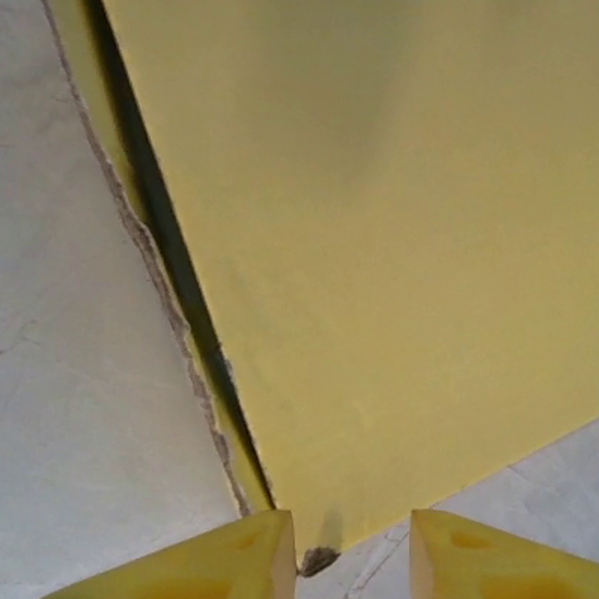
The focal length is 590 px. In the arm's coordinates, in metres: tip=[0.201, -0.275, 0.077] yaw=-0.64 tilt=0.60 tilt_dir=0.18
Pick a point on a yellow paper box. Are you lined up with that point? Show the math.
Yellow paper box: pixel (458, 200)
Where the gripper would land if it went straight down: (301, 499)
Error right in the image ≈ 0.034 m
Error up in the image ≈ 0.059 m
Image right, in the arm's axes = (cos(yaw), sin(yaw)) = (cos(-0.64), sin(-0.64)) = (0.802, -0.597)
Image up, in the arm's axes = (-sin(yaw), cos(yaw)) = (0.597, 0.802)
Move = error right · image right + error up · image up = 0.034 · (0.802, -0.597) + 0.059 · (0.597, 0.802) = (0.062, 0.027) m
Goal = tip + move = (0.201, -0.275) + (0.062, 0.027) = (0.263, -0.248) m
Length of the move = √(0.062² + 0.027²) = 0.068 m
Lined up (within 0.02 m)? 0.068 ≥ 0.02, so no
